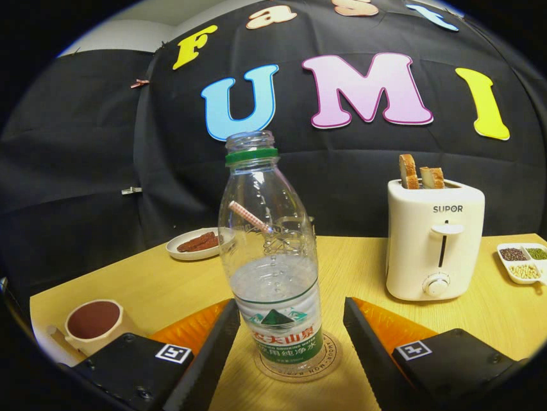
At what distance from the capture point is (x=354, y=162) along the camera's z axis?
19.41 inches

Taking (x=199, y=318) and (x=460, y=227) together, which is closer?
(x=199, y=318)

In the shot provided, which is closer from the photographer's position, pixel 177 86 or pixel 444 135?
pixel 444 135

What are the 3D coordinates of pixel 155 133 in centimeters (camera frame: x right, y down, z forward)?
(-57.6, -40.5, 84.7)

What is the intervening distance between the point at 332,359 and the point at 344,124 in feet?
1.788

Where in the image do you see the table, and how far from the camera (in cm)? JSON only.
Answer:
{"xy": [351, 261], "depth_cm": 33.1}

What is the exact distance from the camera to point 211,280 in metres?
0.361

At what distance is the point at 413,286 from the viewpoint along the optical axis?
0.576ft

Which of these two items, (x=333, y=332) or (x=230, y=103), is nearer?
(x=333, y=332)

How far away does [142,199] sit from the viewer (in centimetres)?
88.8

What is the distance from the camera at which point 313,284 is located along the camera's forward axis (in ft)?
0.359

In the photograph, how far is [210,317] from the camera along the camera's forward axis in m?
0.110

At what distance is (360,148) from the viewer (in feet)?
1.574

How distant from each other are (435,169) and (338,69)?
0.468 metres

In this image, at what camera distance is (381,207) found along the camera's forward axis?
0.480 metres

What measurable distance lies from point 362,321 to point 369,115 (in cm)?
52.5

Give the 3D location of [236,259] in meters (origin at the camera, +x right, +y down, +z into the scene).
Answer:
(-0.020, 0.032, 0.106)

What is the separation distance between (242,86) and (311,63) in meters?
0.245
